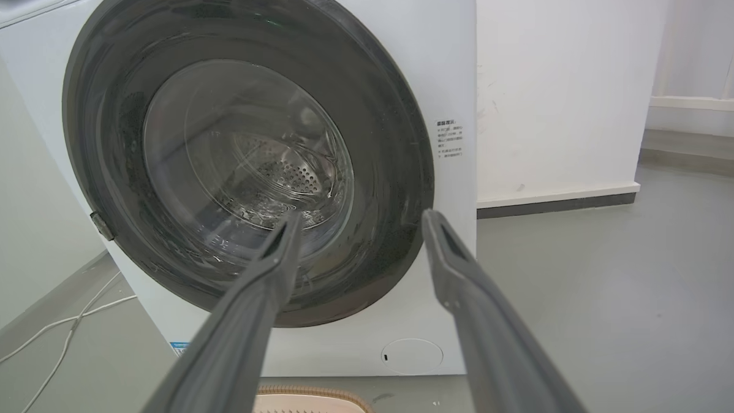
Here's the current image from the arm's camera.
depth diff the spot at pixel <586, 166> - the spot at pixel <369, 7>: 65.0 cm
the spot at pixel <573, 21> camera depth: 78.6 cm
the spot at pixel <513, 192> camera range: 103.6 cm
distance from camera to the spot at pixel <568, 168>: 97.7 cm
